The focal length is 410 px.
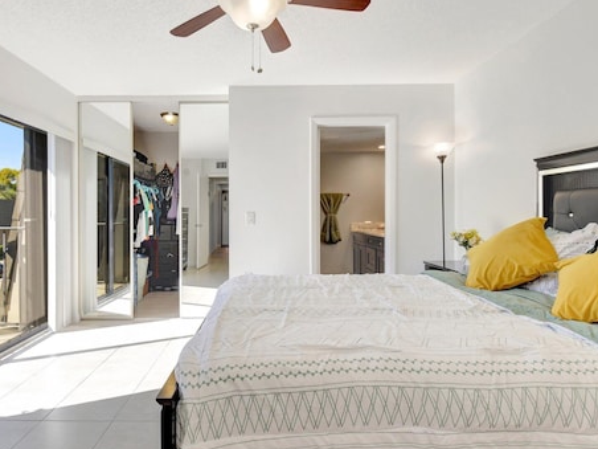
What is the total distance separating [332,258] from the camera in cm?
640

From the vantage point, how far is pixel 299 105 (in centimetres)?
400

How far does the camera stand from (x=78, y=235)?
13.7ft

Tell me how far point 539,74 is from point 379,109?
1447 millimetres

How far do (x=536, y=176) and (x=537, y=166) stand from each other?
83 mm

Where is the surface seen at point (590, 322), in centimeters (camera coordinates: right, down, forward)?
(108, 36, 163)

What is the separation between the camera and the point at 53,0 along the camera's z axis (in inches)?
88.6

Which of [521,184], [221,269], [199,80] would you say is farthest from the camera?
[221,269]

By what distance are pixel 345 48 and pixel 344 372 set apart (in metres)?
2.63

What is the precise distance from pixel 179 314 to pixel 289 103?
249 cm

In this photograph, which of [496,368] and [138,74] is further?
[138,74]

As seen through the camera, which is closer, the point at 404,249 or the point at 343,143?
the point at 404,249

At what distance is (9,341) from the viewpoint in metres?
3.23

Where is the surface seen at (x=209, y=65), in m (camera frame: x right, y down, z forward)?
(-0.76, -1.33, 3.36)

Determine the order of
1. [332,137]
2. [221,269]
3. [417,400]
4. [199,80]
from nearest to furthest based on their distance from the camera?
1. [417,400]
2. [199,80]
3. [332,137]
4. [221,269]

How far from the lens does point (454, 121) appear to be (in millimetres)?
4108

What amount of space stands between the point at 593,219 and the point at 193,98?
11.5 feet

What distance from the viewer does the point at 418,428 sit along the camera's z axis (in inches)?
46.1

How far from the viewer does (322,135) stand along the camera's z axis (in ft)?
16.8

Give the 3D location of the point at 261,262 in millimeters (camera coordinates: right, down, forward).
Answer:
(-385, 379, 4039)

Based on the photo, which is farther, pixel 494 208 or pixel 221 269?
pixel 221 269

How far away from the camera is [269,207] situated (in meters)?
4.00

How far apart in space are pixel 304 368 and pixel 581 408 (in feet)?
2.50
